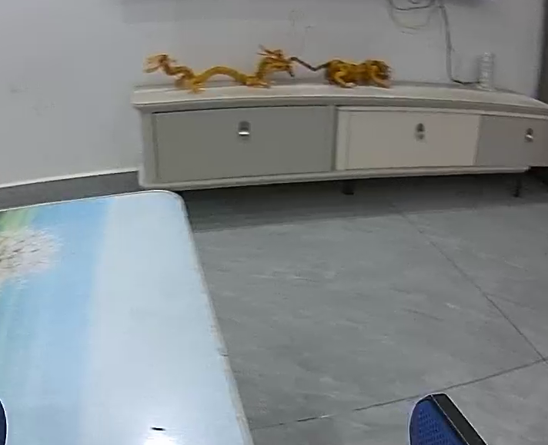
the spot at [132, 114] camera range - 1.64 meters.
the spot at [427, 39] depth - 1.78 meters.
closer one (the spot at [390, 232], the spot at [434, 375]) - The spot at [434, 375].
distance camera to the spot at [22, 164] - 1.62 meters.
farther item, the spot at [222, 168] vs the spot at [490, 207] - The spot at [490, 207].
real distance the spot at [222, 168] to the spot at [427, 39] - 1.03 meters.
